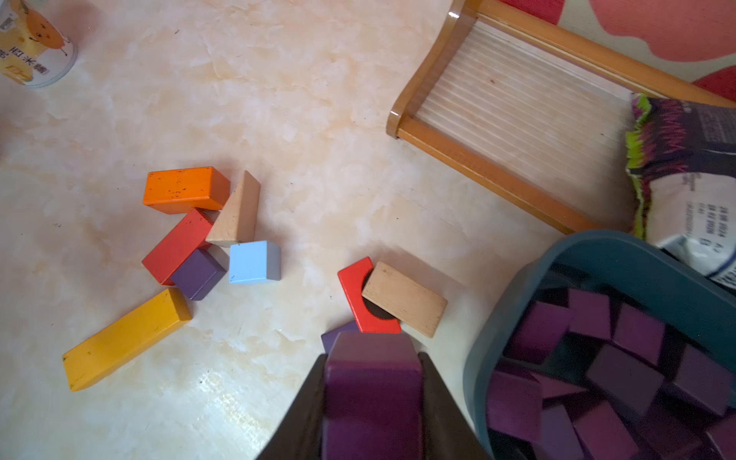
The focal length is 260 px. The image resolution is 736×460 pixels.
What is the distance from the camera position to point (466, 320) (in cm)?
21.8

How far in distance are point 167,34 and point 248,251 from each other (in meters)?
0.29

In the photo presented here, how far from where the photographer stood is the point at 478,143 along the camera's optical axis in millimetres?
260

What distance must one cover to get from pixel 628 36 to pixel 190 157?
1.552 feet

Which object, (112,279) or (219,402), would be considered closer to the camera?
(219,402)

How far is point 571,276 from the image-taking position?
216mm

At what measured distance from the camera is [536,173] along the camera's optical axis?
0.25m

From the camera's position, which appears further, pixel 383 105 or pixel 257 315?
pixel 383 105

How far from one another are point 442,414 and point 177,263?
23.9cm

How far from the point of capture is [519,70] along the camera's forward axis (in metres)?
0.28

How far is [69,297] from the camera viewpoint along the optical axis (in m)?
0.23

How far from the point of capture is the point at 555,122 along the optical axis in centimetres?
26.6

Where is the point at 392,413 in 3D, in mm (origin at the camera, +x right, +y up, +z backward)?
(7, -52, -74)

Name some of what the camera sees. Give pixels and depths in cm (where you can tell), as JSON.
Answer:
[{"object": "purple brick", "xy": [372, 398], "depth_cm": 7.5}, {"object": "teal bin", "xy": [517, 287]}]

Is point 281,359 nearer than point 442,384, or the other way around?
point 442,384

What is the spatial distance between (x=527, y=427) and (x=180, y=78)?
42.6cm

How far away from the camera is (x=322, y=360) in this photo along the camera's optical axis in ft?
0.30

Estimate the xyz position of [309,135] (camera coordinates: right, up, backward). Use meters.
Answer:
(-0.062, 0.083, -0.269)
